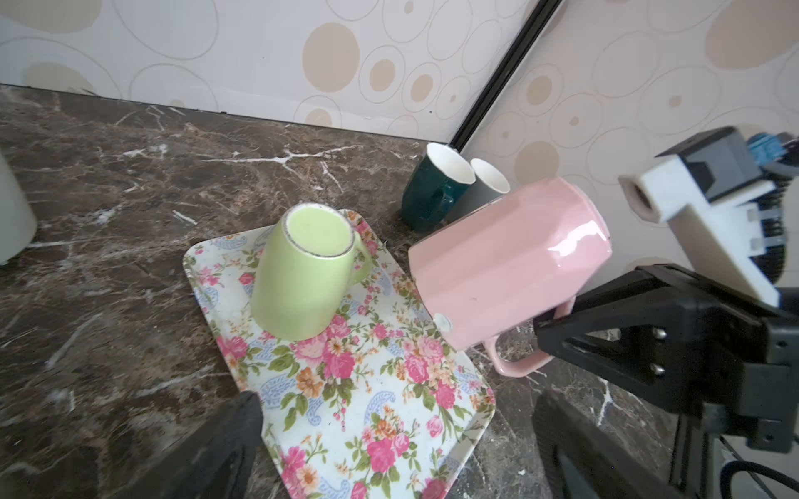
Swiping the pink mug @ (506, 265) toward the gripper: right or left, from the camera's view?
left
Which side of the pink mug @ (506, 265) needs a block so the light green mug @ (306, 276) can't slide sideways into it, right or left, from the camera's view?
left
